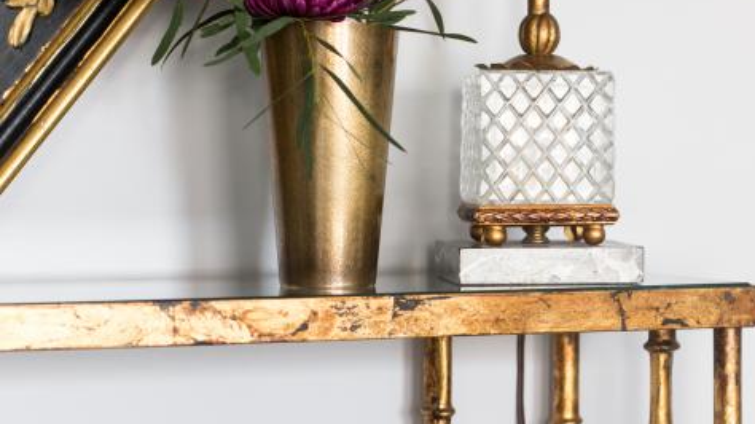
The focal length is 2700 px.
Q: I need the length of the brass vase at <338, 153>. Report lengths in metres.
A: 0.17 metres
